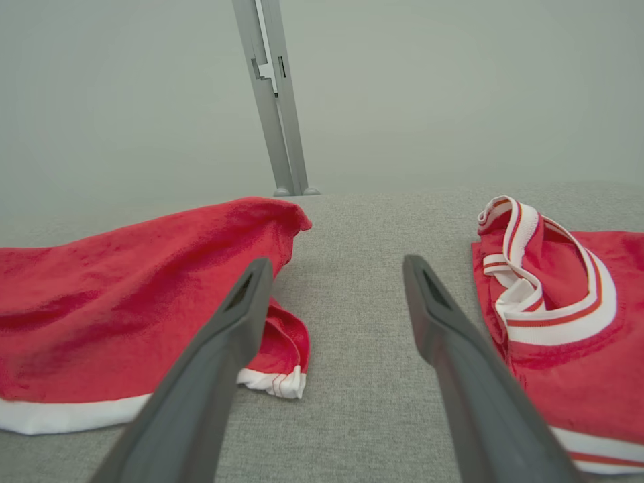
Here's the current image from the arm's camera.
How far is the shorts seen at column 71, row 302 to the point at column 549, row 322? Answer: 287 mm
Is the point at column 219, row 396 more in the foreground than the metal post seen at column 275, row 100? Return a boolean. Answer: true
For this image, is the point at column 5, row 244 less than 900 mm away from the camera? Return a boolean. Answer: true
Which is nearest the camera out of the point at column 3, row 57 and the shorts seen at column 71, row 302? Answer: the shorts seen at column 71, row 302
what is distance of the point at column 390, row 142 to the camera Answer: 649 mm
